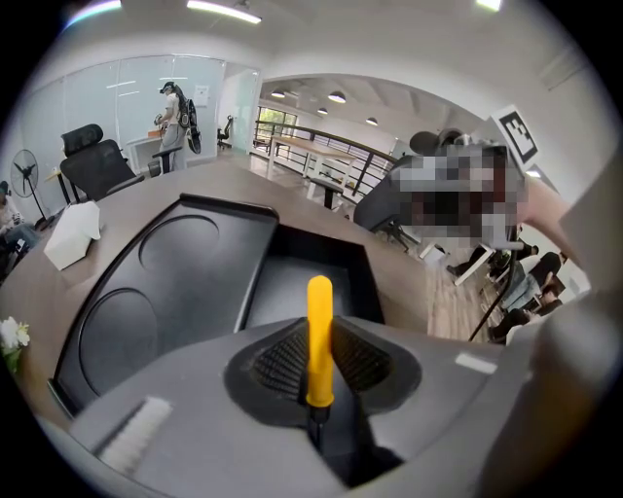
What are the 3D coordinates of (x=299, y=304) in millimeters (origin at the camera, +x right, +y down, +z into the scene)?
(-19, 68, 164)

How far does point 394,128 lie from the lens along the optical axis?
9.148 ft

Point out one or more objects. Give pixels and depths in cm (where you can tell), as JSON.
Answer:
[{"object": "yellow-handled screwdriver", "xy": [318, 336], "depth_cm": 11.2}, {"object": "open box", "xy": [304, 288]}]

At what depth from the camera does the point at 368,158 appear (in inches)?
89.62

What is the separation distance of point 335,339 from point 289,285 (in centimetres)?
9.0

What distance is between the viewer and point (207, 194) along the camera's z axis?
29.5 centimetres

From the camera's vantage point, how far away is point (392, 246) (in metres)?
0.34

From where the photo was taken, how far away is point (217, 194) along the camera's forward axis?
0.30 metres

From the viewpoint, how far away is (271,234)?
0.15m

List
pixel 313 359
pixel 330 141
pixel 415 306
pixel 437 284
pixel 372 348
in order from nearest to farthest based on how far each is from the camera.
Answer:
pixel 372 348, pixel 313 359, pixel 415 306, pixel 437 284, pixel 330 141

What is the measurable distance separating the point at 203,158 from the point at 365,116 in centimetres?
410.6

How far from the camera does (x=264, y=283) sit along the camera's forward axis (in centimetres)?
17.0

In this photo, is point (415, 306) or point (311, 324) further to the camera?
point (415, 306)

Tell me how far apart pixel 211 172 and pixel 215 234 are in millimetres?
431

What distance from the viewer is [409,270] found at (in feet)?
0.92

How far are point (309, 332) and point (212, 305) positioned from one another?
77mm

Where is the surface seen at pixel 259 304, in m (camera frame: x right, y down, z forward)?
(-0.062, 0.063, 0.149)

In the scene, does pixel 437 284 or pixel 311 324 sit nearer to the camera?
pixel 311 324
